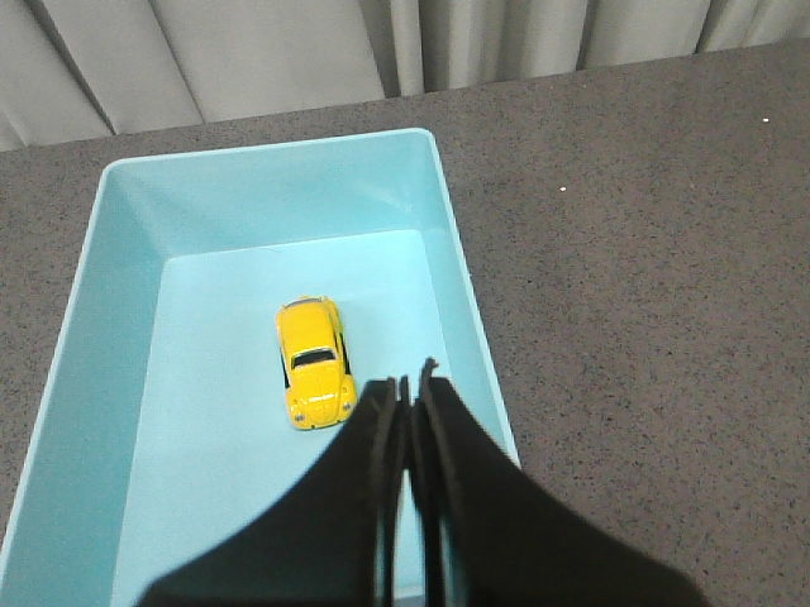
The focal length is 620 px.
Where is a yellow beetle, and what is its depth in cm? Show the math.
Pixel: (319, 382)
Edges: (307, 296), (325, 425)
Size in pixels = √((325 − 307)² + (425 − 296)²) = 130 px
Physical size ≈ 9.2 cm
Distance = focal length × physical size / size in pixels = 620 × 9.2 / 130 = 43.9 cm
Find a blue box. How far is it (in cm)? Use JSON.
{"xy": [165, 441], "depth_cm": 41.8}
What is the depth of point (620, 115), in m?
0.628
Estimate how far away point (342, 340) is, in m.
0.438
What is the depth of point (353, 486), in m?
0.079
